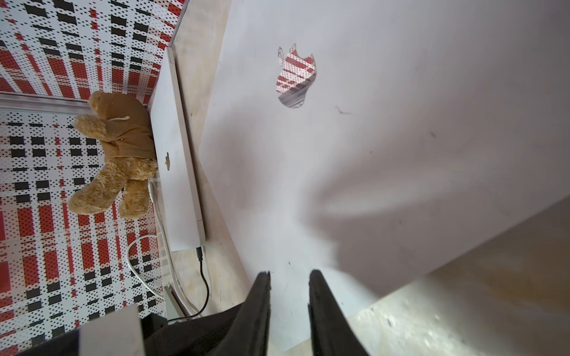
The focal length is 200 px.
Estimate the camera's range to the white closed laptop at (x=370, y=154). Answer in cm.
Roughly 8.7 cm.
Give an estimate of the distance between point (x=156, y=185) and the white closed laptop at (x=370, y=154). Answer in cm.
It comes to 64.7 cm.
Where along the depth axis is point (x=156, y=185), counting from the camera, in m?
Around 0.581 m.
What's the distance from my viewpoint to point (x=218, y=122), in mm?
Depth: 203 mm.
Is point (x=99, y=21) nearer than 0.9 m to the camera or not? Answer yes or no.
yes
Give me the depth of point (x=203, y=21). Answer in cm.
About 24.2 cm from the camera.
